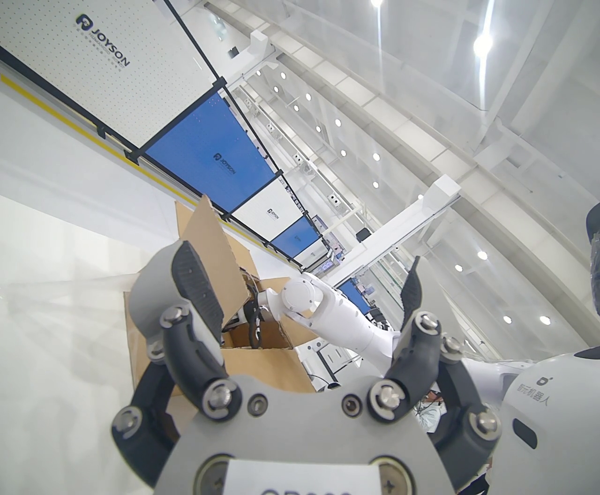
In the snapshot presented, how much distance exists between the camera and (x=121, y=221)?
1.477m

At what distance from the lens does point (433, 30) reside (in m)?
6.048

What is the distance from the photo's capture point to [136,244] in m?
1.482

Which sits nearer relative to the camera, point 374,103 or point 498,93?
point 498,93

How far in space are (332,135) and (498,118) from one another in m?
6.060

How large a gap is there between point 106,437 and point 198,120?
263.0 cm

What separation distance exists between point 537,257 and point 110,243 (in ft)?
29.702

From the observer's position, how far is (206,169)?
2734 mm

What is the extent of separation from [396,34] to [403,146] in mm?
3562

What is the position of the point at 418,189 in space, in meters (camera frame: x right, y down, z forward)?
(4.334, -2.223, 8.502)

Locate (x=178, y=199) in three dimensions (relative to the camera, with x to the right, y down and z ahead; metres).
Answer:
(-1.454, -0.555, 2.528)

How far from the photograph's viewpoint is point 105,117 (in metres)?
1.787

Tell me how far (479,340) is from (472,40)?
33.871 feet

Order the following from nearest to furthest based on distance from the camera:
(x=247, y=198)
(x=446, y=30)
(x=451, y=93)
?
(x=247, y=198)
(x=446, y=30)
(x=451, y=93)

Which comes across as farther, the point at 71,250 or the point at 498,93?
the point at 498,93

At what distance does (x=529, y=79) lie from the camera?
5086mm

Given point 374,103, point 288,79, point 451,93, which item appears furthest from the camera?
point 288,79

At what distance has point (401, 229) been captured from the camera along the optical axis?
25.768 feet

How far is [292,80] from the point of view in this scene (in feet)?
33.157

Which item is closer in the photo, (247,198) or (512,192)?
(247,198)

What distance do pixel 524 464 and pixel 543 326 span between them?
10.903 m

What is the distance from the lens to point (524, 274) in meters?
7.086

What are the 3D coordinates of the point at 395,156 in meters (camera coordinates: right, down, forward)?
(3.569, -3.581, 8.734)
